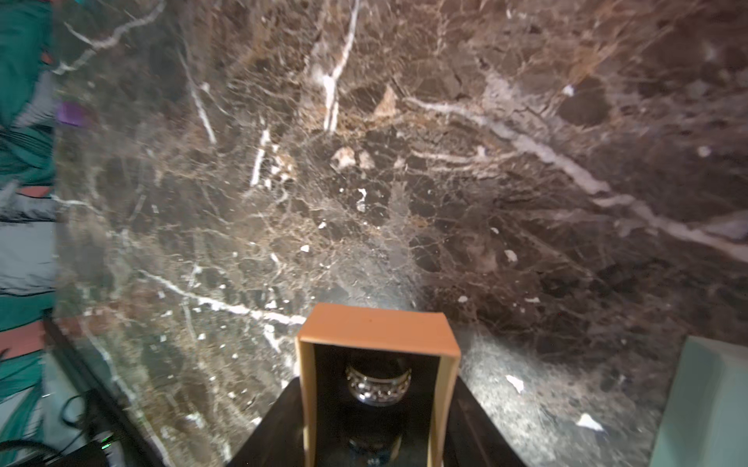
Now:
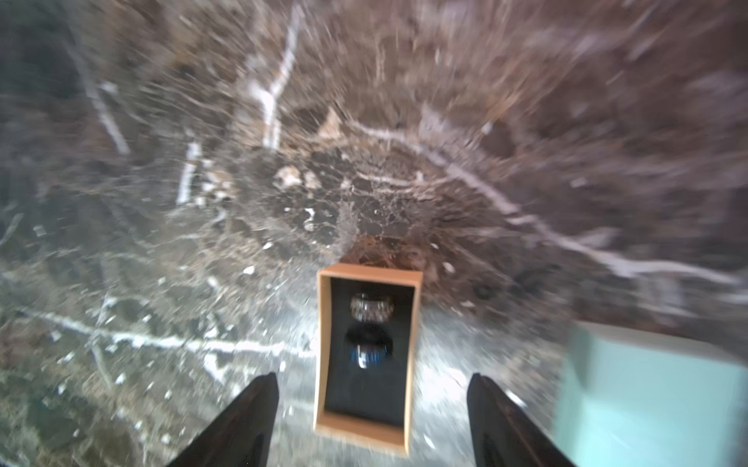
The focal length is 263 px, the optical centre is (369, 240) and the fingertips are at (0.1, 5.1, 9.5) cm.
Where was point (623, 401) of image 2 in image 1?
out of view
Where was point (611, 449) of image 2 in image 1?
out of view
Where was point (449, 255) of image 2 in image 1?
[512, 242]
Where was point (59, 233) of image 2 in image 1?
[167, 211]
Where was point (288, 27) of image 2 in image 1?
[352, 9]
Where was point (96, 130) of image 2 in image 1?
[196, 125]
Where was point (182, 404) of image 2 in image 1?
[245, 366]
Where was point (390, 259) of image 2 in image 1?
[443, 243]
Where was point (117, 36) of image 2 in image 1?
[213, 42]
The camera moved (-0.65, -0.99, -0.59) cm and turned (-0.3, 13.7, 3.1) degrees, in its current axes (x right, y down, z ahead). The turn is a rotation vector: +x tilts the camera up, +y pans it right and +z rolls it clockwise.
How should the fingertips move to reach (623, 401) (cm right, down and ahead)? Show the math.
In image 1: out of view, so can't triangulate
Estimated depth ≈ 10.8 cm
Right of the camera ≈ 10.5 cm
Down from the camera ≈ 6.2 cm
From the fingertips = (right, down, depth) - fingertips = (10.5, 6.2, 10.8) - (0.1, 5.1, 9.5) = (10.4, 1.1, 1.3) cm
Would the fingertips close on that exact spot? no
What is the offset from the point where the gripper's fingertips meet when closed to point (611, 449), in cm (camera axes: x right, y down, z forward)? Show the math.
In image 1: out of view, so can't triangulate
Estimated depth ≈ 11.0 cm
Right of the camera ≈ 10.2 cm
Down from the camera ≈ 8.2 cm
From the fingertips = (right, down, depth) - fingertips = (10.2, 8.2, 11.0) - (0.1, 5.1, 9.5) = (10.1, 3.1, 1.5) cm
Would the fingertips close on that exact spot? no
